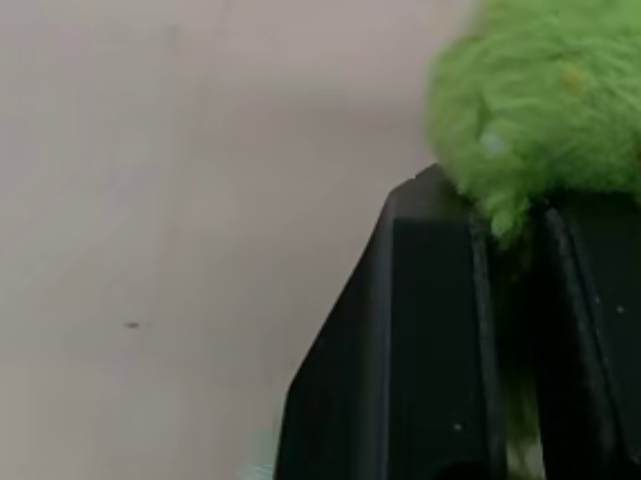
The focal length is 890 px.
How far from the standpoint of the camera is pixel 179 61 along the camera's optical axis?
47.8cm

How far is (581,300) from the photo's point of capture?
0.067 meters

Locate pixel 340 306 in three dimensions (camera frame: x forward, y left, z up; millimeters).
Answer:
(72, -2, -5)

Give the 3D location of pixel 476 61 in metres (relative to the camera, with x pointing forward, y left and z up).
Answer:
(0.084, -0.015, 0.018)

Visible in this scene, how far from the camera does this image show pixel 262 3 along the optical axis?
495mm

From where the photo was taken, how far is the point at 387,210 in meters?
0.079

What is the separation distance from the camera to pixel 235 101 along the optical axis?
445 mm

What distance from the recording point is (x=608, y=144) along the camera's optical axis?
0.079 metres

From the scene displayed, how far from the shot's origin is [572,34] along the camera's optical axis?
0.271 ft

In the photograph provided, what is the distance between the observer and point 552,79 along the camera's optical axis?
0.265 feet

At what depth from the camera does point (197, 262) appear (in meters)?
0.384

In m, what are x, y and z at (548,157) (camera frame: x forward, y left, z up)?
(0.079, -0.021, 0.008)
